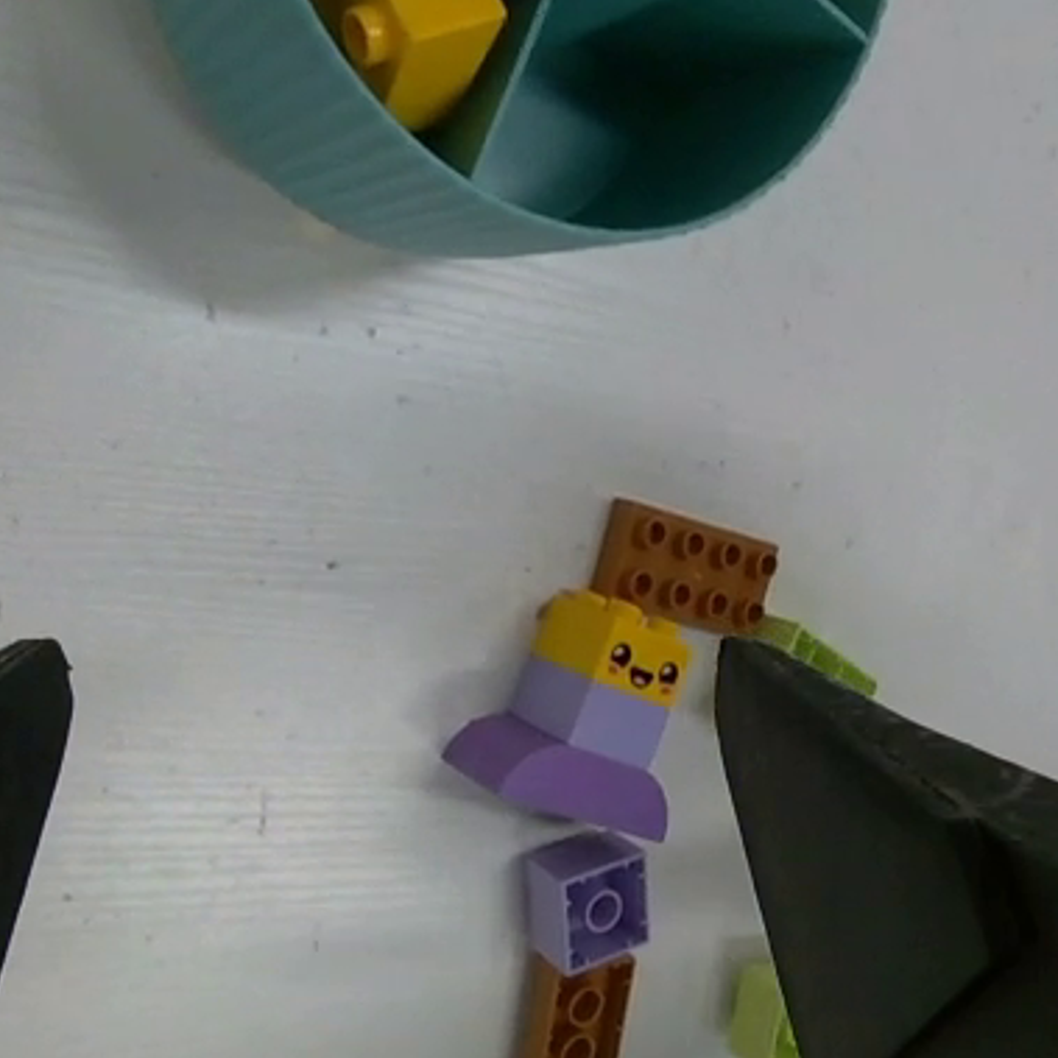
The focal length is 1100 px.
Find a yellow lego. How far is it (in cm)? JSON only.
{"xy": [595, 637], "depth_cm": 30.7}
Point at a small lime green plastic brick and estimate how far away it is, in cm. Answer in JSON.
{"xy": [763, 1042], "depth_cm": 38.2}
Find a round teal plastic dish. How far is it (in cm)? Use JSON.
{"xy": [570, 143], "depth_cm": 28.1}
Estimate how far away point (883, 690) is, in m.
0.41
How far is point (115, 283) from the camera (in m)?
0.26
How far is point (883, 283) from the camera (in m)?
0.38
